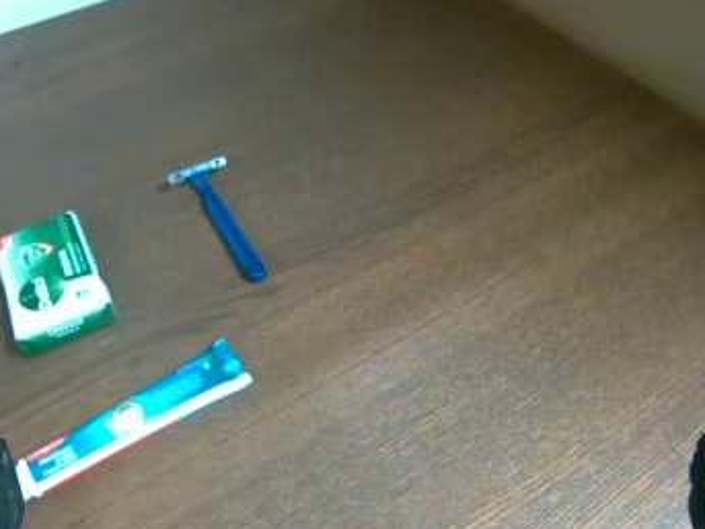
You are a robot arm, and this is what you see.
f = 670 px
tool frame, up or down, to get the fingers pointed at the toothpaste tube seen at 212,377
down
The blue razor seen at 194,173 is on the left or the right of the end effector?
left
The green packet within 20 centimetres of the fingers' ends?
no
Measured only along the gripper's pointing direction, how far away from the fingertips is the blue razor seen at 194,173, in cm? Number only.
40.0
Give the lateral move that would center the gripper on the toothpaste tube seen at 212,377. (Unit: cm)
7.3 to the left
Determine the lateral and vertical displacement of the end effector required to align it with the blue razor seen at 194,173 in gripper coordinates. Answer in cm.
11.0 to the left, 9.6 down
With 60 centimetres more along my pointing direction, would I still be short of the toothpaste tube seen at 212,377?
no
